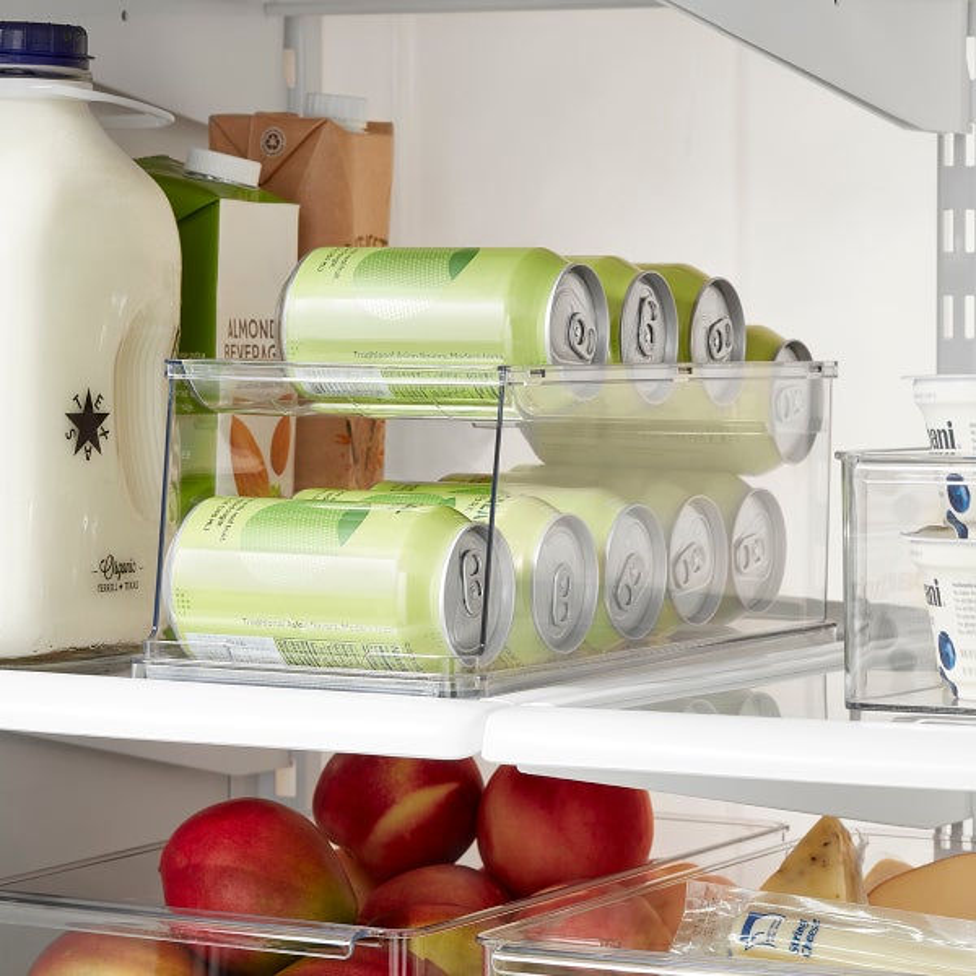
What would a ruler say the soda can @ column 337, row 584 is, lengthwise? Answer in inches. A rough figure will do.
Approximately 5 inches.
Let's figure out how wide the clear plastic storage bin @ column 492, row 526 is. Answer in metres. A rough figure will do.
The clear plastic storage bin @ column 492, row 526: about 0.12 metres.
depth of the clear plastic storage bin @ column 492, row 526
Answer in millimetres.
Close to 1064 millimetres.
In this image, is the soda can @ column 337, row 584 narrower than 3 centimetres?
no
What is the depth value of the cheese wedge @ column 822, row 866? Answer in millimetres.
About 1137 millimetres from the camera.
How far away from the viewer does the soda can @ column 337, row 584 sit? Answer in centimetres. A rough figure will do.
Around 106 centimetres.
